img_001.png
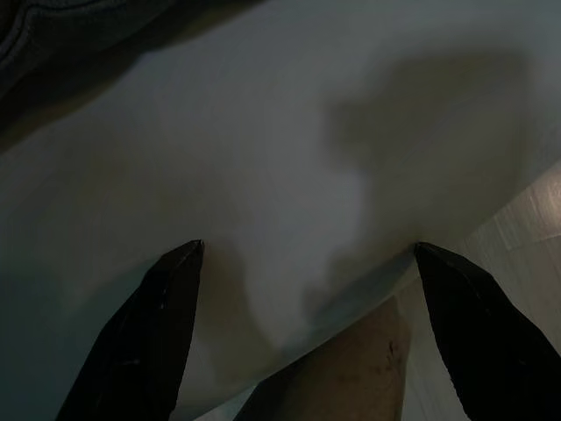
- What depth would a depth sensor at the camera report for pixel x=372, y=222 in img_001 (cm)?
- around 11.1 cm
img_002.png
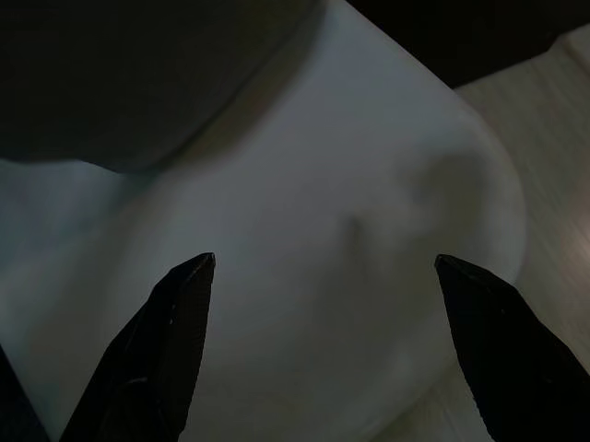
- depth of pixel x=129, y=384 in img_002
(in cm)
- around 6.7 cm
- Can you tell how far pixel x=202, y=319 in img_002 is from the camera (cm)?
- around 10.0 cm
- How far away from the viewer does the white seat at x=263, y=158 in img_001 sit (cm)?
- around 11.3 cm
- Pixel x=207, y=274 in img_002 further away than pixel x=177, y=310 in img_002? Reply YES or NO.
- YES
